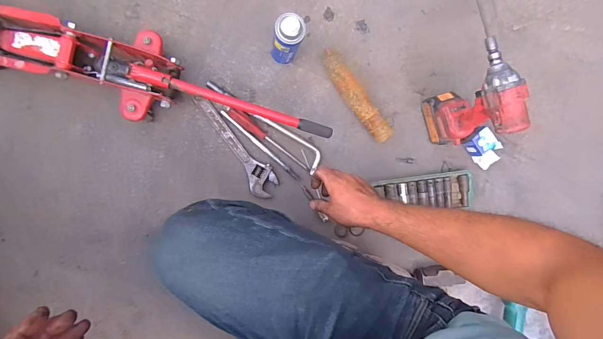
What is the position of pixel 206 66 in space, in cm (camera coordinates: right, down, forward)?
(-21.5, -23.2, 75.0)

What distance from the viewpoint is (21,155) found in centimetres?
70.3

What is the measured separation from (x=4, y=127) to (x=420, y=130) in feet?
3.099

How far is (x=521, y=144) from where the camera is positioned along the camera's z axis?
866 millimetres

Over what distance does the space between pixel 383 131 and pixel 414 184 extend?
156mm

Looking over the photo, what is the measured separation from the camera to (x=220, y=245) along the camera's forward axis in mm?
410

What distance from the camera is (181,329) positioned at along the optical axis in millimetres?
761

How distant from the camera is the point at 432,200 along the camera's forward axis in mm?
815

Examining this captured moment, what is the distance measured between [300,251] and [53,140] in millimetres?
631

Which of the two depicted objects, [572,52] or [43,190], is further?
[572,52]

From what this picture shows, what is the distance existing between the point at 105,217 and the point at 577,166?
3.874ft

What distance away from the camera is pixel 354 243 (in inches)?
31.92

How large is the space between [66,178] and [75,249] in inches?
6.03

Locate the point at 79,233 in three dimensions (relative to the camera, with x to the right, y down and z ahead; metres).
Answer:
(-0.477, 0.137, 0.711)

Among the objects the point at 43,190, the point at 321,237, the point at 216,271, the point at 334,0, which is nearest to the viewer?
the point at 216,271

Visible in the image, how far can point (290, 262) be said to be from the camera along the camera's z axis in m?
0.401

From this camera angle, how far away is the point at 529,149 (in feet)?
2.846

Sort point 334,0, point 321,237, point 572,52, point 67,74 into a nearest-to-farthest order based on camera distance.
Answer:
1. point 321,237
2. point 67,74
3. point 334,0
4. point 572,52

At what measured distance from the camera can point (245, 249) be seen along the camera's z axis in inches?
16.19

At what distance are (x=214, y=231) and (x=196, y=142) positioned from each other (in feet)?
1.274

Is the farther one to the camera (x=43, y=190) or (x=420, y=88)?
(x=420, y=88)

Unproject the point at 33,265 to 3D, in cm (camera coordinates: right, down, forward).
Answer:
(-56.4, 20.2, 69.7)
